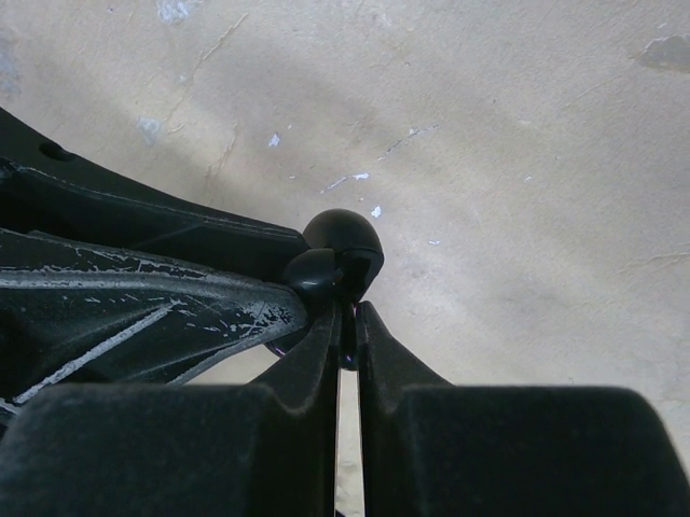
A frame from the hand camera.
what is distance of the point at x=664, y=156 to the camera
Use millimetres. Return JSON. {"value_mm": 194}
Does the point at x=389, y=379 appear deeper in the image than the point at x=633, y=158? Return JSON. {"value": false}
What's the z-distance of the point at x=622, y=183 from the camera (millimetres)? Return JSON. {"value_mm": 203}
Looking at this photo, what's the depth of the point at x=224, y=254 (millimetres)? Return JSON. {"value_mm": 126}
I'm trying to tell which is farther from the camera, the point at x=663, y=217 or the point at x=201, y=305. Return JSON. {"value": "point at x=663, y=217"}
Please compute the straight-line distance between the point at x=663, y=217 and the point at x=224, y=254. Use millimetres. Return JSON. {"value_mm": 206}
